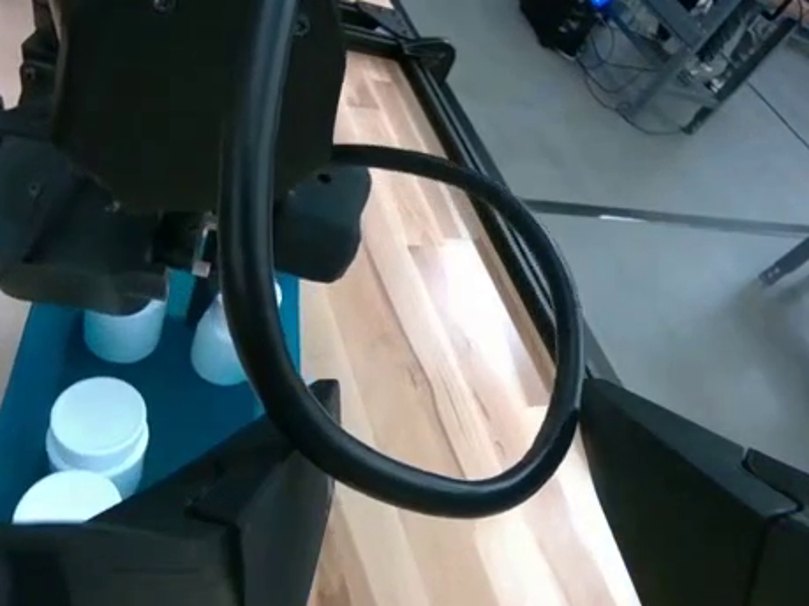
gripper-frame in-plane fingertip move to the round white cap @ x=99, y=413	Left by 6 in and down by 3 in
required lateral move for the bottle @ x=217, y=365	Left
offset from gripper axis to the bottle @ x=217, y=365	Left by 5 in and down by 3 in
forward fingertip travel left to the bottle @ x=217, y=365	8 in
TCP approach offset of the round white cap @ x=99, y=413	4 in
